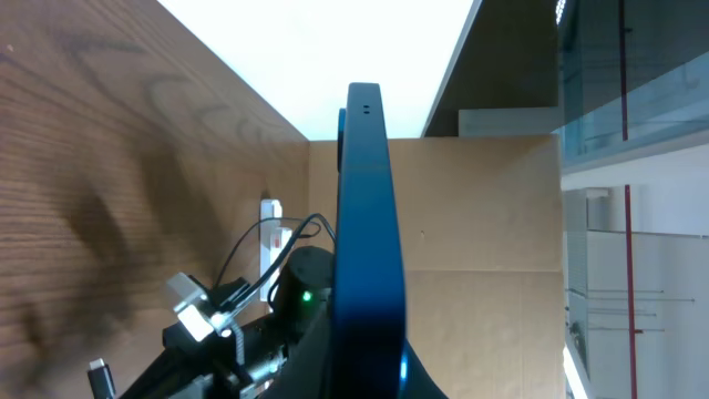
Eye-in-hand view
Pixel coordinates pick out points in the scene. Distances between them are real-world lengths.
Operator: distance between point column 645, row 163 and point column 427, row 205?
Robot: About 220.0 cm
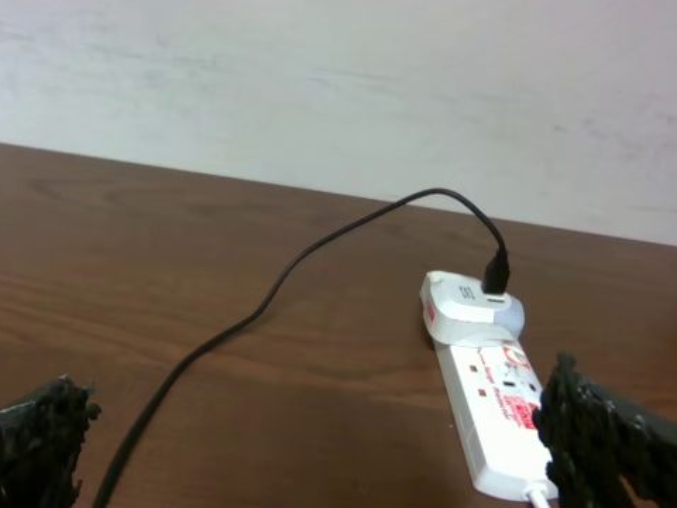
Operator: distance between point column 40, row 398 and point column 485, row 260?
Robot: About 48.8 cm
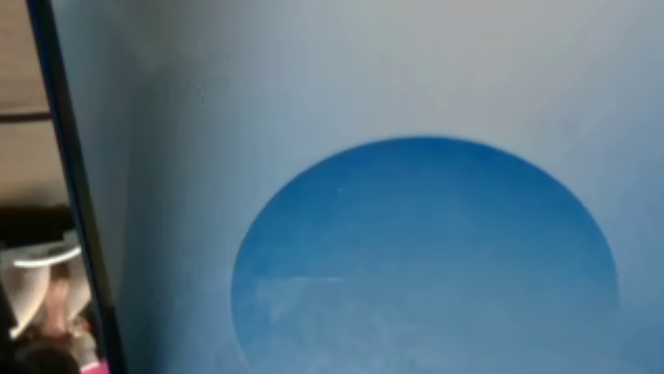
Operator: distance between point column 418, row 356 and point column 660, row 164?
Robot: About 3.5 cm
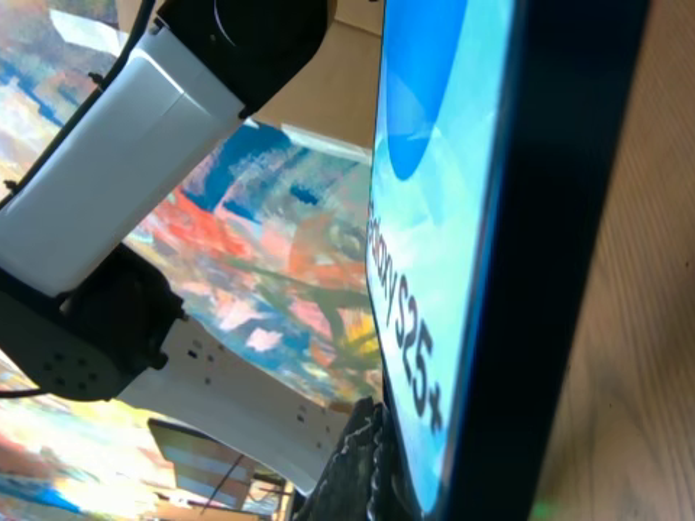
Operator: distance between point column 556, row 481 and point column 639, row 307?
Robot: About 15.7 cm
